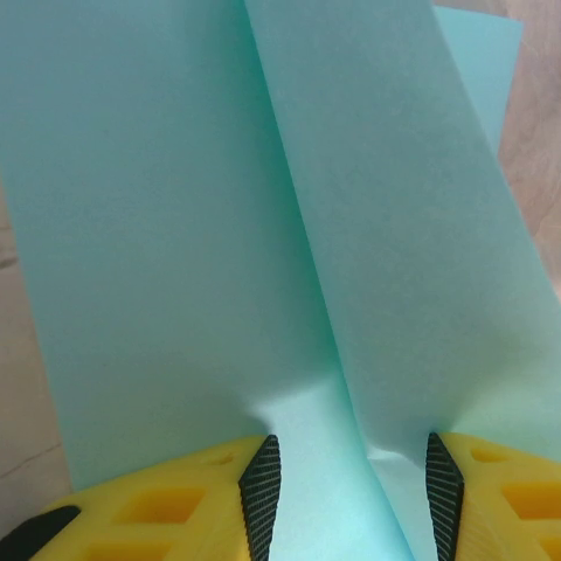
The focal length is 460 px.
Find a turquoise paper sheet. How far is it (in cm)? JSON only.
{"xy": [187, 338], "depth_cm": 7.2}
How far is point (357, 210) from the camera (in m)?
0.076
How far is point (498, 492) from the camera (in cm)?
6.6
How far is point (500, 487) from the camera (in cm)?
6.7
